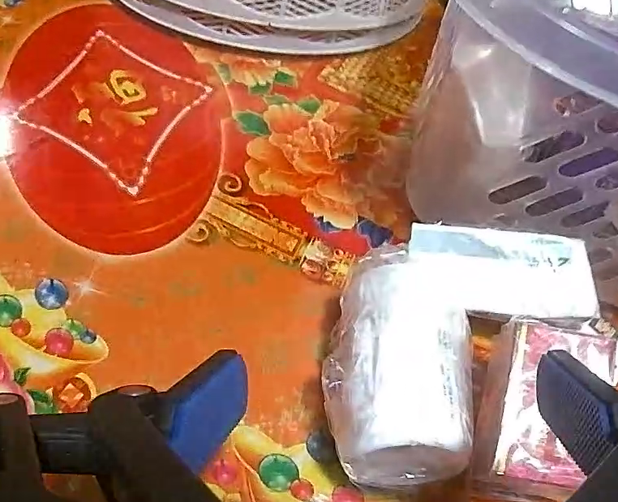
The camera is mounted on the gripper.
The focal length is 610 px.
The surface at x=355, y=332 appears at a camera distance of 19 cm.
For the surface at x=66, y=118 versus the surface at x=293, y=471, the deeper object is the surface at x=66, y=118.
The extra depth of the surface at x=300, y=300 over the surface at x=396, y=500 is 4 cm.
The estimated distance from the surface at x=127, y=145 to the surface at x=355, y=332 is 14 cm.
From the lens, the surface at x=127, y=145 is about 26 cm away.
